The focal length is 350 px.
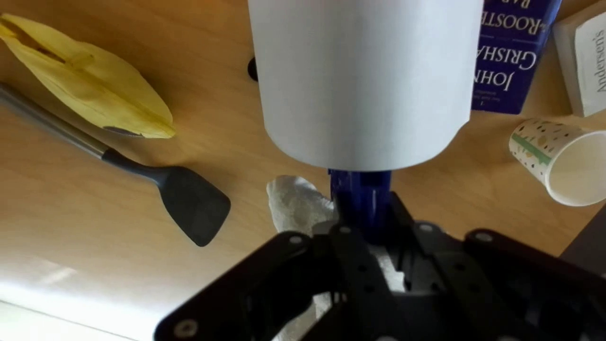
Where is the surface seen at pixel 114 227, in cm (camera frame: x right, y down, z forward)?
(-29.6, 8.5, 53.7)

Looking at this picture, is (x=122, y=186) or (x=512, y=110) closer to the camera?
(x=512, y=110)

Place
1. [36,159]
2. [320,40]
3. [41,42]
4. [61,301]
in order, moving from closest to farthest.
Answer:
[320,40], [41,42], [36,159], [61,301]

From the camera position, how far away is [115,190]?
1.675 ft

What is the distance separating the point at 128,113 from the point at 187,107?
0.073 meters

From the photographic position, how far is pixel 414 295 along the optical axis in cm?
9.5

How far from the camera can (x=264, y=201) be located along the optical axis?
51.5 centimetres

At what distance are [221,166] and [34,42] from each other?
9.74 inches

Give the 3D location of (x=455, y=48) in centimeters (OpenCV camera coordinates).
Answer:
(4.6, -3.8, 10.7)

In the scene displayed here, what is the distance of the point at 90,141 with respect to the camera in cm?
45.2

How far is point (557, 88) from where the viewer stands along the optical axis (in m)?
0.446

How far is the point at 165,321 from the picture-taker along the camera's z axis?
8.5cm

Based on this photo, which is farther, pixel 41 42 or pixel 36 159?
pixel 36 159

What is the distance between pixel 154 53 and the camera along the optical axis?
1.416 feet

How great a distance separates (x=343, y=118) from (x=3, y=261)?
701 mm

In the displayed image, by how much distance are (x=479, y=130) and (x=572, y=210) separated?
0.199 metres

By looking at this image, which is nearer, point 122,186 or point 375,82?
point 375,82

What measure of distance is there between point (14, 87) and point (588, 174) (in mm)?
709

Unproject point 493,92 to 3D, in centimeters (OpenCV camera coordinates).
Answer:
(22.7, -9.7, 42.0)

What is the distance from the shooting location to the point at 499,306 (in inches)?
3.16

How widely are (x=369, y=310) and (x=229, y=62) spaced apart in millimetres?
408

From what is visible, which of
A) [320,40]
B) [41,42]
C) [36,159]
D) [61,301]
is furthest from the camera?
[61,301]

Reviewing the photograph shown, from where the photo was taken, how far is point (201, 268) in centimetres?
56.9
